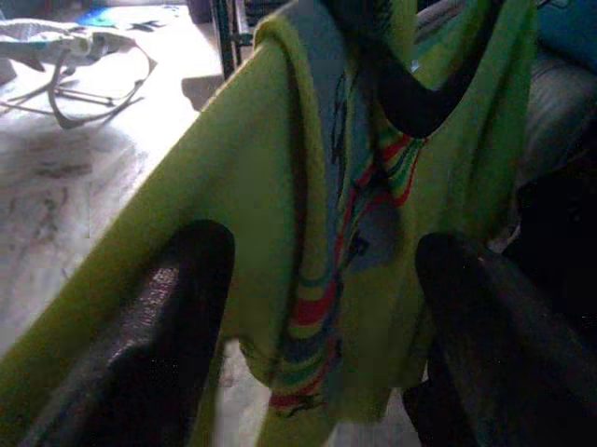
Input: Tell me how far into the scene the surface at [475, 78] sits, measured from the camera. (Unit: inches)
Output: 8.9 in
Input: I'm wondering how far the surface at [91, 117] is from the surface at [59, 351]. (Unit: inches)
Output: 57.8 in
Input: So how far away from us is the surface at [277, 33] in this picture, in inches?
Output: 3.6 in
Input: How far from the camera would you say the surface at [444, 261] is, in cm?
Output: 8.9 cm
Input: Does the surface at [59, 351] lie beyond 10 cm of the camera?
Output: no
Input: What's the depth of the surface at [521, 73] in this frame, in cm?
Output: 28.7 cm
